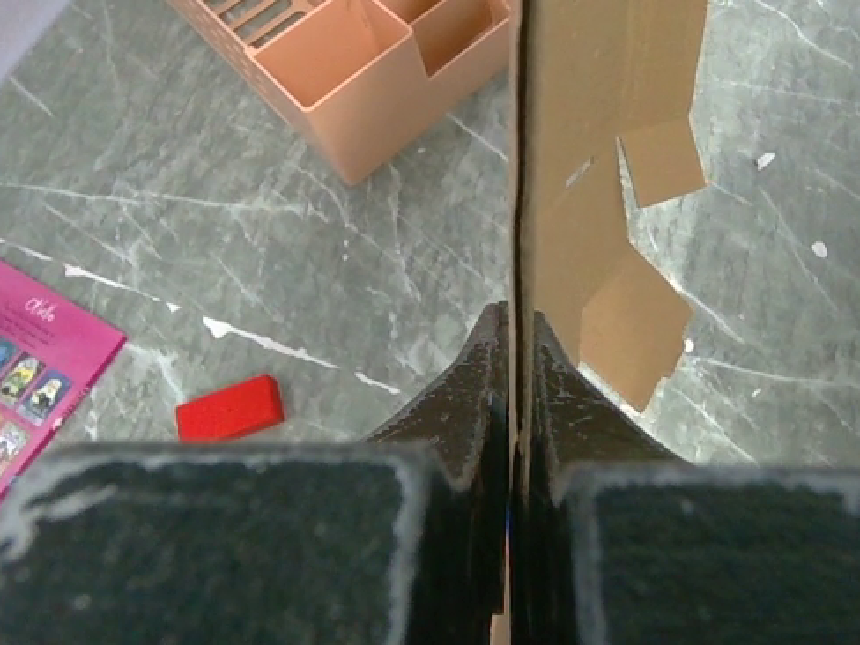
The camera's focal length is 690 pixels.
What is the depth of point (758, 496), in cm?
3.4
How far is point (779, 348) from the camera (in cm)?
40.7
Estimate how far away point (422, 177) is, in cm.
48.0
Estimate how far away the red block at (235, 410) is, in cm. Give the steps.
Actual size ≈ 6.1 cm
Opposite edges: (178, 430), (279, 396)
Size in the image = √((279 − 178)² + (430 − 396)²) = 107 px
Depth = focal length × actual size / size in the image = 690 × 6.1 / 107 = 39.3 cm
